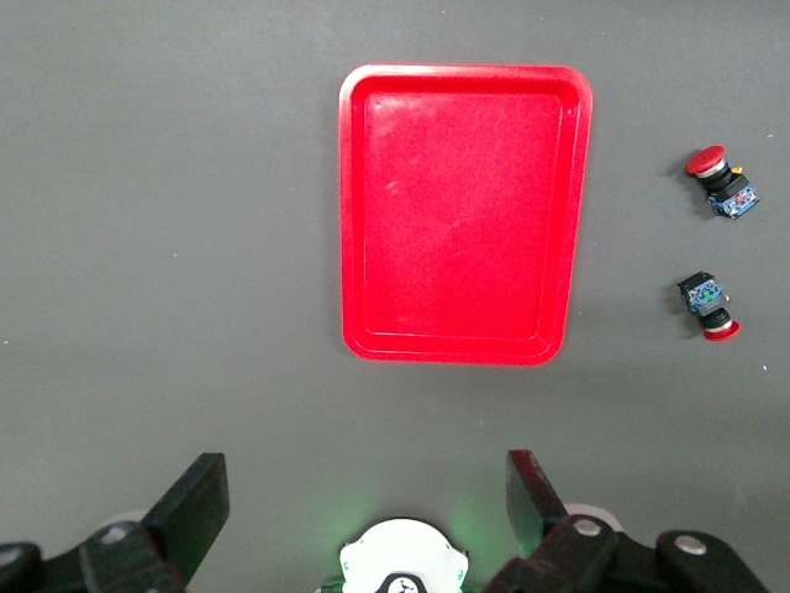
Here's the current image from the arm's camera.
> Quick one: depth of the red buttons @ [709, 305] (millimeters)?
543 mm
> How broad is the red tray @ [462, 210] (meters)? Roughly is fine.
0.27 m
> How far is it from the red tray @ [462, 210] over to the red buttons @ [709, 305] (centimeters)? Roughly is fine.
30 cm
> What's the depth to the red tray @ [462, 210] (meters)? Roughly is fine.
0.56 m
